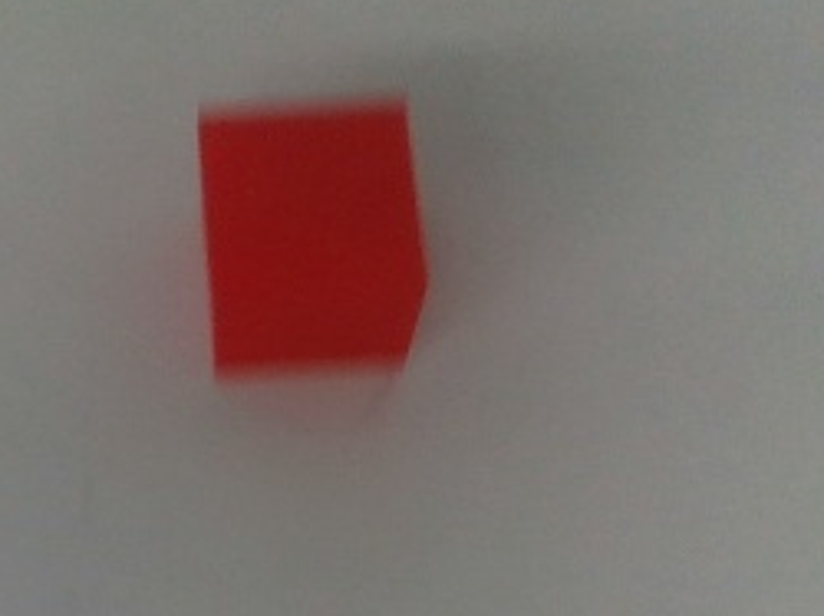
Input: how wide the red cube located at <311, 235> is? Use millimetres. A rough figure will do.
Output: about 49 millimetres
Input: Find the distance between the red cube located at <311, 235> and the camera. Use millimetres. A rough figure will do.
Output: about 337 millimetres
